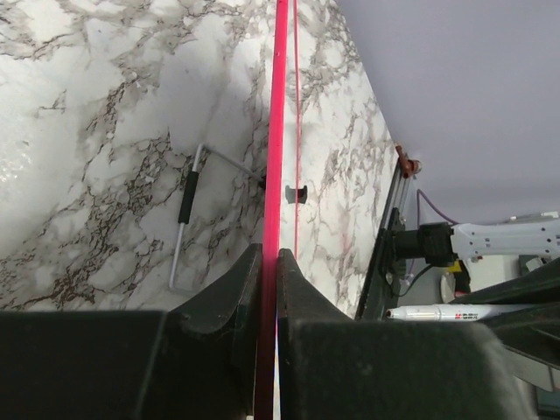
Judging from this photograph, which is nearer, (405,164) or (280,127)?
(280,127)

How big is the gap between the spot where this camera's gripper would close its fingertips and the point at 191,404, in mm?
111

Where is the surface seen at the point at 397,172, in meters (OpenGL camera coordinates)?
(0.300, 0.107, -0.889)

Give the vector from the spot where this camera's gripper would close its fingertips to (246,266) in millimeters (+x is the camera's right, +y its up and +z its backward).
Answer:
(-6, 1, 34)

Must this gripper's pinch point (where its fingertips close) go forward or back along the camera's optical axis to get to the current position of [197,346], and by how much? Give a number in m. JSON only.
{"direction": "back", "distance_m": 0.109}

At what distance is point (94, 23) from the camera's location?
11.03 inches

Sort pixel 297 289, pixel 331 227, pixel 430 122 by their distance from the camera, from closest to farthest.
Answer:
pixel 297 289
pixel 331 227
pixel 430 122

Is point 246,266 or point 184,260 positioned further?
point 184,260

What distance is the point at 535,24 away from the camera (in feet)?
2.17

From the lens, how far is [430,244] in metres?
0.69

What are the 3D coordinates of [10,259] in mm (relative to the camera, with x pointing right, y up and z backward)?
(-172, -29, -214)

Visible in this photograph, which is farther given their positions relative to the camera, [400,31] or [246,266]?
[400,31]

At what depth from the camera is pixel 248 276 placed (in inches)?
4.14

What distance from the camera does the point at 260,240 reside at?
16.13 inches

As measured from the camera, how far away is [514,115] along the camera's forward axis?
0.78m

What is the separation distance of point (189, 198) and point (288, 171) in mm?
181

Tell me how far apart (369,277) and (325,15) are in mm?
520

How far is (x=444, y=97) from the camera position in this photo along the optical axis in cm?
81.0

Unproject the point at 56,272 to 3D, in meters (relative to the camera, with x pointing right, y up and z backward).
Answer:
(-0.155, -0.040, -0.233)

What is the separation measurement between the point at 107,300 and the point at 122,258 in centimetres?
3.4

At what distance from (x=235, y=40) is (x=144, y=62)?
0.504 feet

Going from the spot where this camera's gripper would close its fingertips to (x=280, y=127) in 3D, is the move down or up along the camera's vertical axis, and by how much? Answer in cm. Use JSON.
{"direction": "up", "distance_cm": 5.4}

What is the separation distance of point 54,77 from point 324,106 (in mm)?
436

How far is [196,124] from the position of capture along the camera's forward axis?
13.97 inches

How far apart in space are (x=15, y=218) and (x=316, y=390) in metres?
0.26

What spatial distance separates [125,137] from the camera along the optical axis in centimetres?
28.9

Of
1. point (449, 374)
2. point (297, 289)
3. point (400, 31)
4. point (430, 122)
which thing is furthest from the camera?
point (430, 122)
